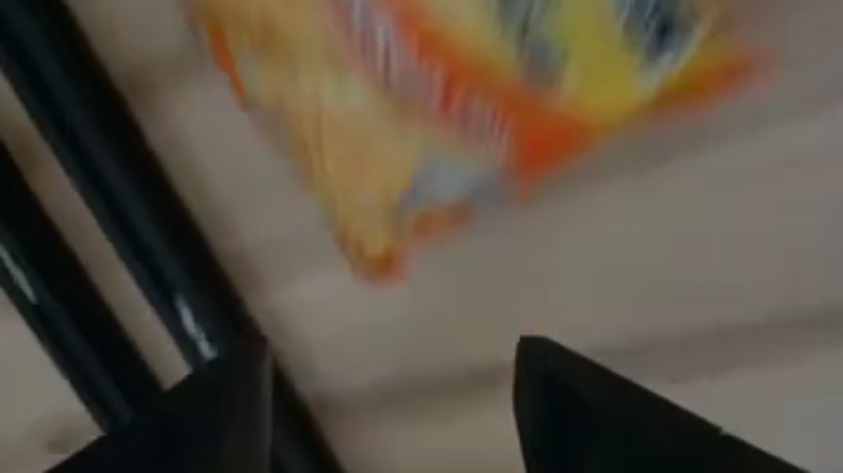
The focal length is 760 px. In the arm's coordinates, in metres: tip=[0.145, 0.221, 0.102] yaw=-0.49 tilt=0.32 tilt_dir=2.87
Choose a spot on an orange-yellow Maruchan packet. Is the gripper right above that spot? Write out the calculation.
Orange-yellow Maruchan packet: pixel (455, 8)
Where the gripper would land: (486, 199)
Offset right in the picture ≈ -0.007 m
Offset up in the picture ≈ 0.044 m
Picture right, in the arm's axes = (cos(yaw), sin(yaw)) = (cos(-0.49), sin(-0.49)) = (0.882, -0.471)
Picture up, in the arm's axes = (-sin(yaw), cos(yaw)) = (0.471, 0.882)
Move = offset right * picture right + offset up * picture up = -0.007 * (0.882, -0.471) + 0.044 * (0.471, 0.882) = (0.015, 0.042) m
Goal = tip + move = (0.145, 0.221) + (0.015, 0.042) = (0.160, 0.263) m
Length of the move = sqrt(0.015^2 + 0.042^2) = 0.045 m
Lined up (within 0.02 m)? 0.045 >= 0.02, so no
